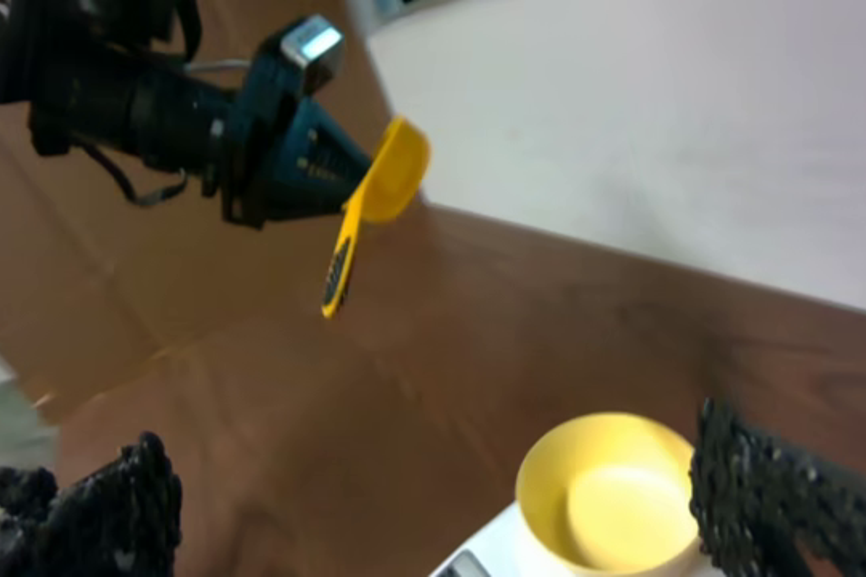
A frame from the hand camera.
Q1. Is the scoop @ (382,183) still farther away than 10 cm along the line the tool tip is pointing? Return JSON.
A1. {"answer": true}

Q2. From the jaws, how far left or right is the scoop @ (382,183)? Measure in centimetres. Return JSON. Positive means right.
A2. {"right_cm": -2.0}

